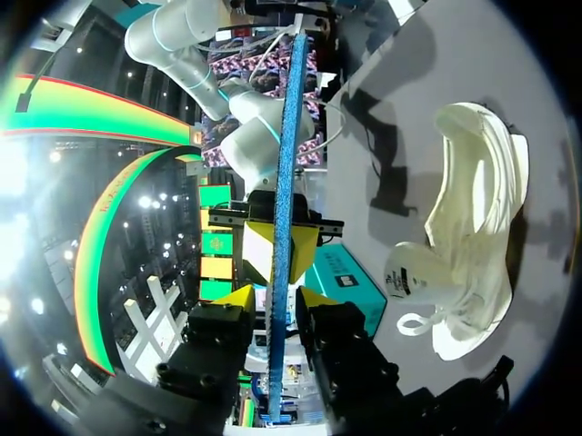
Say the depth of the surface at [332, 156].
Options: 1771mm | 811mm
811mm
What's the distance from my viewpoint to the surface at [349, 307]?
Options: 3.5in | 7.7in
3.5in
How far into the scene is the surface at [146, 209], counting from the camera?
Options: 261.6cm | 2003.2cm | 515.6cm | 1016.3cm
515.6cm
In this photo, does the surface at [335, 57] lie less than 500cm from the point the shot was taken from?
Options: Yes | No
Yes
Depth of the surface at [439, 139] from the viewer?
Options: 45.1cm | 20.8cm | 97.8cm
20.8cm
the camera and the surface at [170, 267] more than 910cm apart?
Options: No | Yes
No
